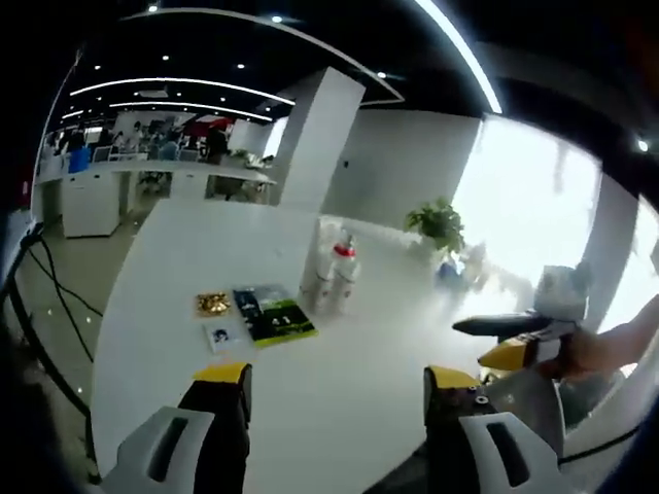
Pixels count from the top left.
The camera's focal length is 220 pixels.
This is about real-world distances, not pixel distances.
A straight line from pixel 507,329 to pixel 414,209 would be 2.7 meters long.
From where the picture was taken, pixel 414,209 is about 2.7 meters away.
The real-world distance between pixel 394,119 and pixel 467,175 is approximately 1.5 meters.
Between pixel 439,111 and pixel 394,119, the one that comes first in depth is pixel 439,111.
